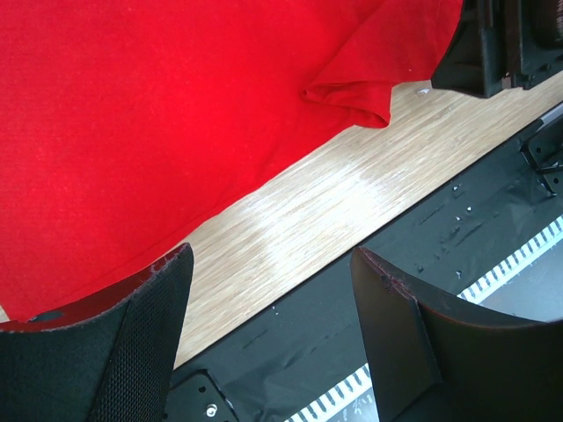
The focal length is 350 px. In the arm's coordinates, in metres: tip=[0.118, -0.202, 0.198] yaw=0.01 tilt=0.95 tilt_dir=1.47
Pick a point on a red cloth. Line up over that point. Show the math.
Red cloth: at (149, 112)
Going straight down, the gripper lands at: (245, 243)
Error right in the picture ≈ -0.091 m
Error up in the picture ≈ 0.123 m
Picture right, in the arm's axes = (cos(yaw), sin(yaw)) = (cos(0.01), sin(0.01)) = (1.000, 0.010)
Picture up, in the arm's axes = (-sin(yaw), cos(yaw)) = (-0.010, 1.000)
Move = error right × picture right + error up × picture up = -0.091 × (1.000, 0.010) + 0.123 × (-0.010, 1.000) = (-0.092, 0.122) m
Goal = tip + move = (0.118, -0.202) + (-0.092, 0.122) = (0.026, -0.080) m
Distance to move = √((-0.092)² + 0.122²) = 0.153 m
Lined up already (within 0.02 m)? 0.153 ≥ 0.02, so no
